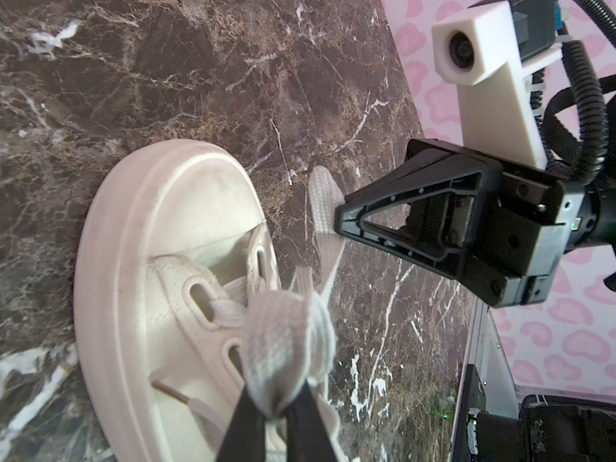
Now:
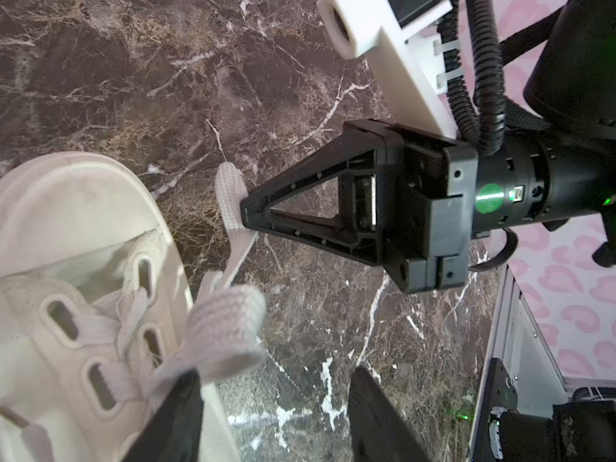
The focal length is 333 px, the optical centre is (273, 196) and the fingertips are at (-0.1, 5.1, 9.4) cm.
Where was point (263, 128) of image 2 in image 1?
[312, 133]
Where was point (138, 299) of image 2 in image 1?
[261, 288]
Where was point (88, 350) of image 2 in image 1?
[225, 332]
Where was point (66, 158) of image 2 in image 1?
[199, 147]
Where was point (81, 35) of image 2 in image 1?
[175, 22]
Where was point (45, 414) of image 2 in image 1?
[188, 389]
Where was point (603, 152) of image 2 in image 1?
out of view
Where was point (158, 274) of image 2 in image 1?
[267, 265]
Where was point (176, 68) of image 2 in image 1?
[248, 66]
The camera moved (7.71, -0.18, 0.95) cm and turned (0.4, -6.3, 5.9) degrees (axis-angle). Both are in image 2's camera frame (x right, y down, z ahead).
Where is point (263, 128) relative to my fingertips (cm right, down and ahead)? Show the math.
Match in image 1: (312, 133)
Lens distortion: small
Without the rotation = (312, 133) rotated by (-0.4, 6.3, -5.9) degrees = (343, 129)
Shift in x = 343 - 263 = 80 px
Pixels from centre = 343 - 273 = 70 px
Depth = (focal length * move right - pixels from centre * move ahead) / shift = (333 * 7.71 - 70 * 0.95) / 80 = (2567.43 - 66.5) / 80 = 2500.93 / 80 = 31.3 cm
Right of the camera: about -0.9 cm
Down from the camera: about -6.0 cm
Offset = (right, down, depth) - fingertips = (-0.9, -6.0, 31.3) - (-0.1, 5.1, 9.4) = (-0.8, -11.1, 21.9) cm
Between the fingers? no
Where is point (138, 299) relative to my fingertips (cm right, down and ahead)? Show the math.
Match in image 1: (261, 288)
Lens distortion: small
Without the rotation = (261, 288) rotated by (-0.4, 6.3, -5.9) degrees = (307, 290)
Shift in x = 307 - 138 = 169 px
Pixels from centre = 307 - 273 = 34 px
Depth = (focal length * move right - pixels from centre * move ahead) / shift = (333 * 7.71 - 34 * 0.95) / 169 = (2567.43 - 32.3) / 169 = 2535.13 / 169 = 15.0 cm
Right of the camera: about -6.1 cm
Down from the camera: about 4.3 cm
Offset = (right, down, depth) - fingertips = (-6.1, 4.3, 15.0) - (-0.1, 5.1, 9.4) = (-6.0, -0.8, 5.6) cm
Between the fingers? no
